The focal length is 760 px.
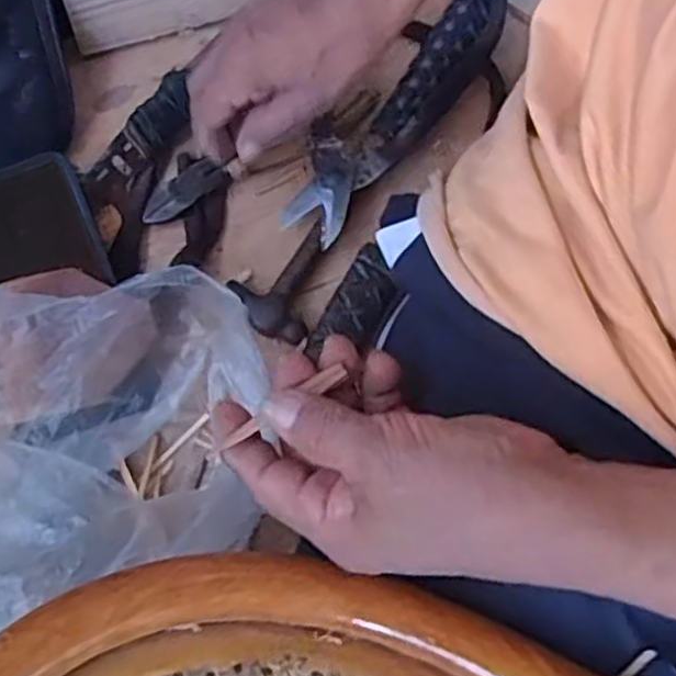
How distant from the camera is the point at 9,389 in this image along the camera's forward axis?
0.392 meters

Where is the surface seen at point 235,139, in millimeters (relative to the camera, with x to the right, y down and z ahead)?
(-57, -110, 407)

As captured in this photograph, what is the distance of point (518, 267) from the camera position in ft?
1.037

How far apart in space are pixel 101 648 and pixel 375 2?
0.298m

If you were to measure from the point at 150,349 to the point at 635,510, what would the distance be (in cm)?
24.9

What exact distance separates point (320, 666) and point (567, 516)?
0.114 m

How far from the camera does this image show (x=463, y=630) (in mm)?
314

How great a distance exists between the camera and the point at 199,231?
0.453m

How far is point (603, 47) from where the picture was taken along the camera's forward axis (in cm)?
31.0

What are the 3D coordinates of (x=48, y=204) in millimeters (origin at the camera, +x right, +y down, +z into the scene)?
(-171, -79, 427)

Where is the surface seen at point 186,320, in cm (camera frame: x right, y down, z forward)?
(-8.5, -1.0, 41.5)

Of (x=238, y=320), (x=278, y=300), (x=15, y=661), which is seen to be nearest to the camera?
(x=15, y=661)

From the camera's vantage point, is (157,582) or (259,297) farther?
(259,297)

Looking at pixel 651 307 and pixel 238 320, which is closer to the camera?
pixel 651 307

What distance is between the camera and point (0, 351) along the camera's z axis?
0.395m

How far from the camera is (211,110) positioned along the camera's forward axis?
38.3 cm

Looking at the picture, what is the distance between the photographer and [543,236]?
318 millimetres

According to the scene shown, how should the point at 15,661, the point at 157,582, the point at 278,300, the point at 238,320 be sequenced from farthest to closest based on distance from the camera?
the point at 278,300, the point at 238,320, the point at 157,582, the point at 15,661

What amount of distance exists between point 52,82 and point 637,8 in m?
0.327

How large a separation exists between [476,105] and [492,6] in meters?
0.075

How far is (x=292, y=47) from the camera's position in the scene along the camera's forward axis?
354mm

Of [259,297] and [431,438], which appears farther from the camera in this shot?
[259,297]

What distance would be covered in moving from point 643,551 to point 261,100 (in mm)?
261
